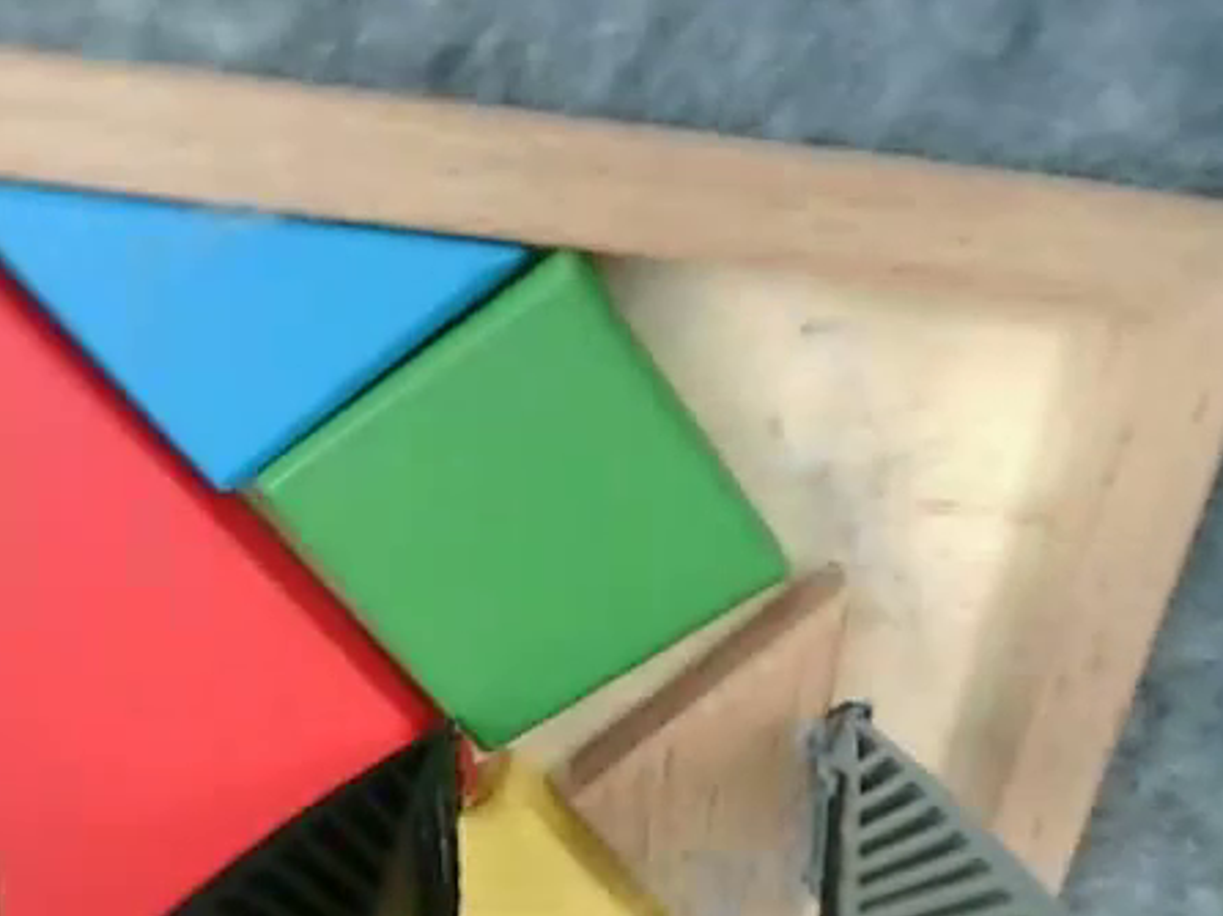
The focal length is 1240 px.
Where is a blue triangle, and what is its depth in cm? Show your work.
Position in the image: (237, 324)
Edge pixels: (201, 472), (234, 211)
Span in pixels = √((234 - 201)² + (472 - 211)²) = 263 px
Actual span ≈ 2.3 cm
Depth = focal length · actual span / span in pixels = 1240 · 2.3 / 263 = 10.8 cm
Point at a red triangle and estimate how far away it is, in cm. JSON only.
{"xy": [176, 689], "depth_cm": 12.1}
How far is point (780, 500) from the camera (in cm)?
11.7
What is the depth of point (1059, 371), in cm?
11.0
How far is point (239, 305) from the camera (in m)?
0.104
